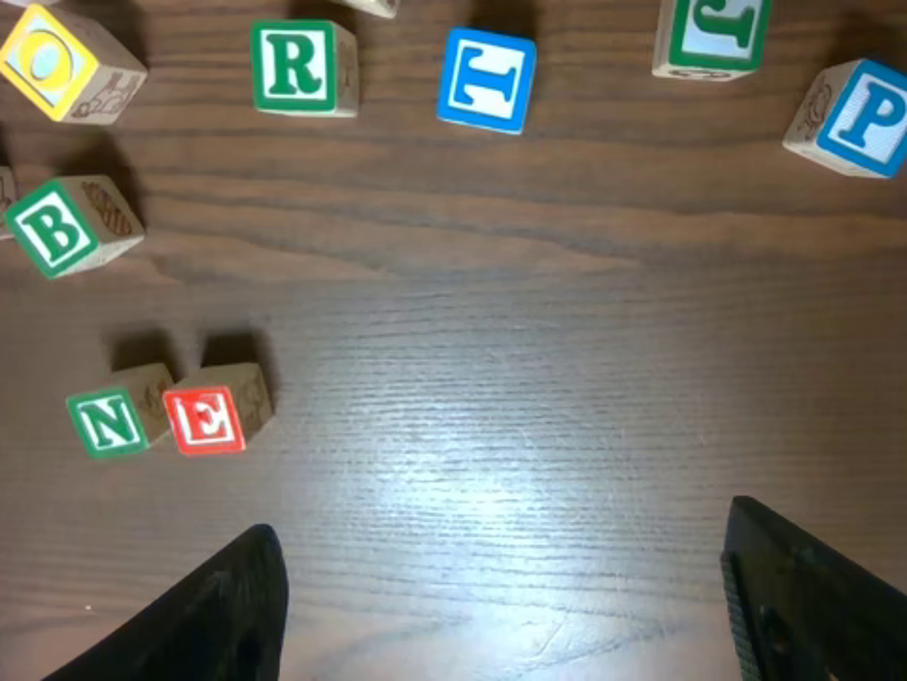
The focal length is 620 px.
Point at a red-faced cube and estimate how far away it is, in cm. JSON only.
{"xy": [220, 407], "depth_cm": 25.3}
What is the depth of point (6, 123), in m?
0.256
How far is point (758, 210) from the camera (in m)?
0.242
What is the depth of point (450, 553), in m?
0.300
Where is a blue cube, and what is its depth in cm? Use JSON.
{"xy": [488, 57], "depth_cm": 20.6}
